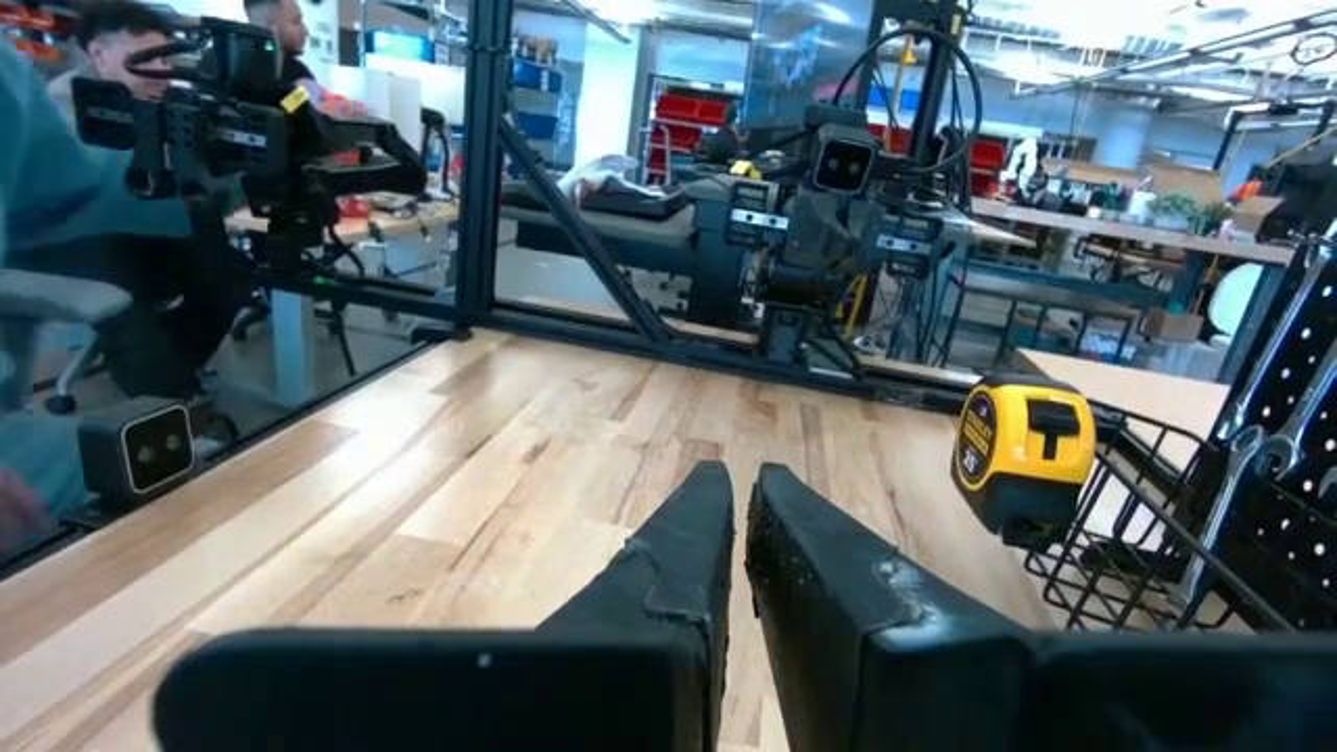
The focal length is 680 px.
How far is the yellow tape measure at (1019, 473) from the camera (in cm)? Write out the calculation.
True span ≈ 9.2 cm
Edges: (1005, 541), (1039, 380)
Apparent span = √((1039 − 1005)² + (541 − 380)²) = 165 px
Depth = focal length × true span / apparent span = 680 × 9.2 / 165 = 37.9 cm
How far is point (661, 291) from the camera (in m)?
1.110
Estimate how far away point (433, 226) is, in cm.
201.8
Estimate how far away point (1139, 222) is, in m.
2.362
